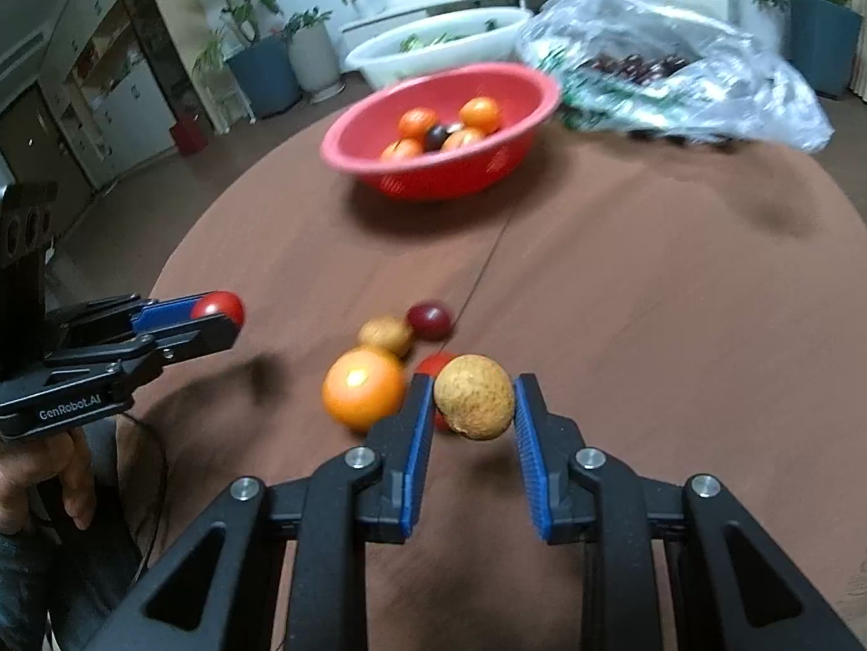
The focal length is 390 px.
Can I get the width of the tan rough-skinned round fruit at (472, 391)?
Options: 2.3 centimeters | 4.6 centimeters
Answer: 2.3 centimeters
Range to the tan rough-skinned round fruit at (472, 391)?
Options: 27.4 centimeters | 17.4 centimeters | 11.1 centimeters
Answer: 11.1 centimeters
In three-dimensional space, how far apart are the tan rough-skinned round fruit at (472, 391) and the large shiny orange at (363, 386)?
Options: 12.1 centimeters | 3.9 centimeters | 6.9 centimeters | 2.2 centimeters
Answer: 6.9 centimeters
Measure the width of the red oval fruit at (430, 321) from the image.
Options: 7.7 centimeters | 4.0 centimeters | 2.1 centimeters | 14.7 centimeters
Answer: 2.1 centimeters
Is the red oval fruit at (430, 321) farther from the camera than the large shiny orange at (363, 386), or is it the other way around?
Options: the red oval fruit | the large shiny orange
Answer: the red oval fruit
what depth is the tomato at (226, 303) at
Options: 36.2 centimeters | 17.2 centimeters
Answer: 17.2 centimeters
